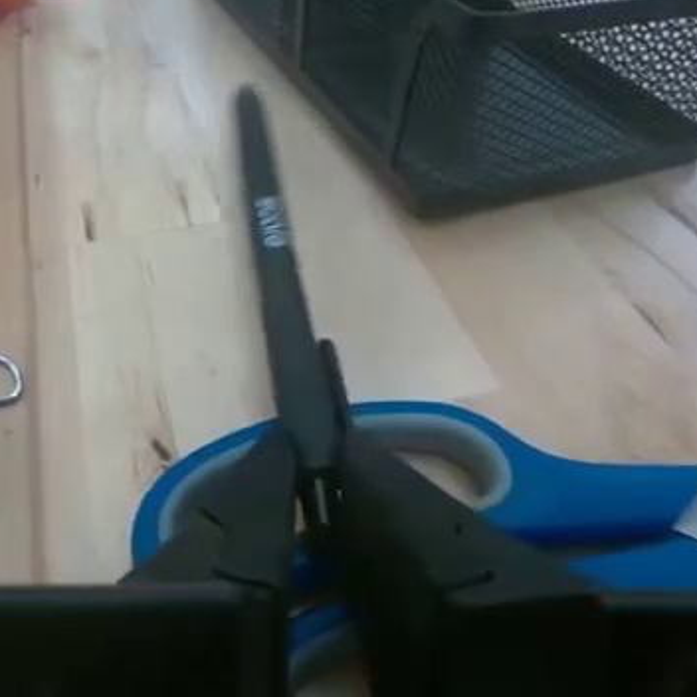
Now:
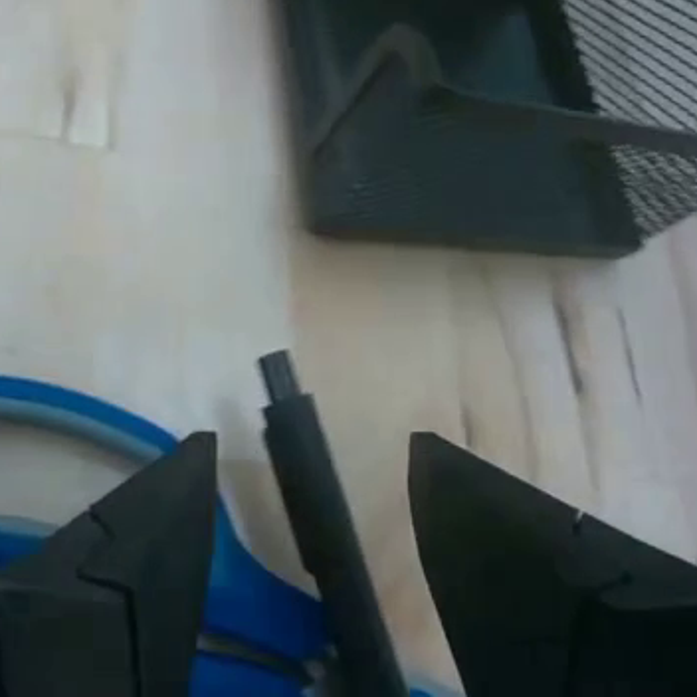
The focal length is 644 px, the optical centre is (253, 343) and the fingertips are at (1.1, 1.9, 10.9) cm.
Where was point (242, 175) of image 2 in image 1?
[341, 204]
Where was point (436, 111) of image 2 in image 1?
[479, 48]
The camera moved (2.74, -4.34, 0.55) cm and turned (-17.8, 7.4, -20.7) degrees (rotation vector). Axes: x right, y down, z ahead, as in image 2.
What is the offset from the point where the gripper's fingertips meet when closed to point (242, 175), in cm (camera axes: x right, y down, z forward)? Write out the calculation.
Same point in image 1: (341, 204)
Lens distortion: small
Corrected for the turn = (341, 204) rotated by (17.8, -7.4, 20.7) degrees = (350, 12)
Shift in y = 12 - 175 = -163 px
Pixels from centre = 12 - 343 = -331 px
Depth = (focal length × move down - pixels from centre × move ahead) / shift = (644 × (-4.34) - (-331) × 0.55) / (-163) = (-2794.96 - (-182.05)) / (-163) = -2612.91 / (-163) = 16.0 cm
Right of the camera = (x - centre x) × depth / focal length = (242 - 253) × 16.0 / 644 = -0.3 cm
Down from the camera = (y - centre y) × depth / focal length = (175 - 343) × 16.0 / 644 = -4.2 cm
From the fingertips = (right, down, depth) - fingertips = (-0.3, -4.2, 16.0) - (1.1, 1.9, 10.9) = (-1.4, -6.1, 5.1) cm
Between the fingers? no
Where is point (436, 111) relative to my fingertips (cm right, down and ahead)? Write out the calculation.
Same point in image 1: (479, 48)
Lens distortion: small
Corrected for the turn = (479, 48) rotated by (17.8, -7.4, 20.7) degrees = (563, -105)
Shift in y = -105 - 111 = -216 px
Pixels from centre = -105 - 343 = -448 px
Depth = (focal length × move down - pixels from centre × move ahead) / shift = (644 × (-4.34) - (-448) × 0.55) / (-216) = (-2794.96 - (-246.4)) / (-216) = -2548.56 / (-216) = 11.8 cm
Right of the camera = (x - centre x) × depth / focal length = (436 - 253) × 11.8 / 644 = 3.4 cm
Down from the camera = (y - centre y) × depth / focal length = (111 - 343) × 11.8 / 644 = -4.3 cm
From the fingertips = (right, down, depth) - fingertips = (3.4, -4.3, 11.8) - (1.1, 1.9, 10.9) = (2.3, -6.2, 0.9) cm
Between the fingers? no
